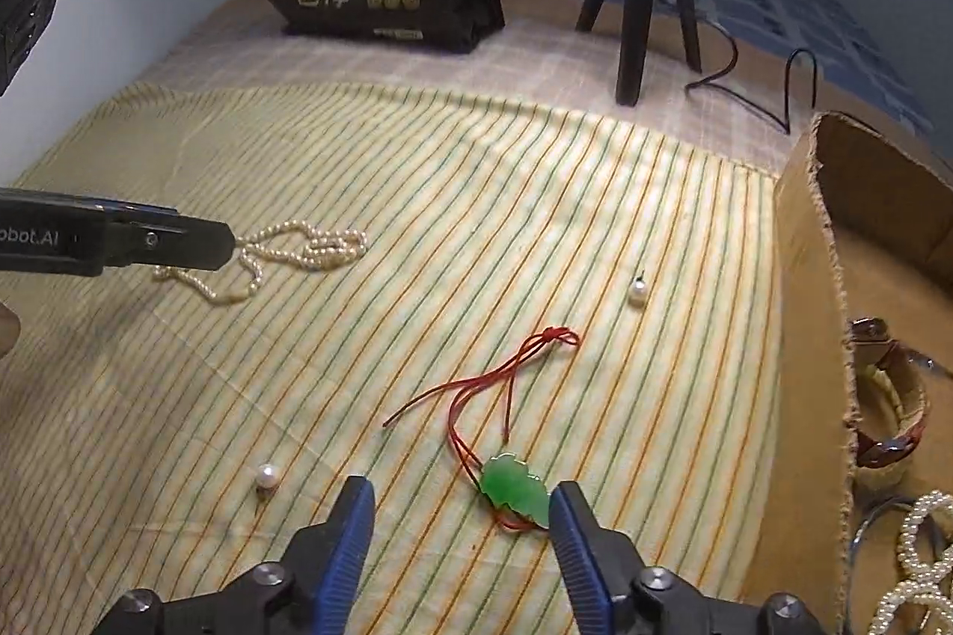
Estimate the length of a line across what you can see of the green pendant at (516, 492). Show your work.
True span ≈ 1.5 cm
Edges: (509, 509), (527, 467)
Apparent span = √((527 − 509)² + (509 − 467)²) = 46 px
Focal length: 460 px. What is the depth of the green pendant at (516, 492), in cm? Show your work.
Distance = focal length × true span ÷ apparent span = 460 × 1.5 ÷ 46 = 15.0 cm
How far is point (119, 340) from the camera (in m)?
0.196
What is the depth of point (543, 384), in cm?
16.6
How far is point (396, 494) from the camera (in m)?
0.153
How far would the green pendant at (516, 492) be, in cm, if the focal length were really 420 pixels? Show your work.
Distance = focal length × true span ÷ apparent span = 420 × 1.5 ÷ 46 = 13.7 cm
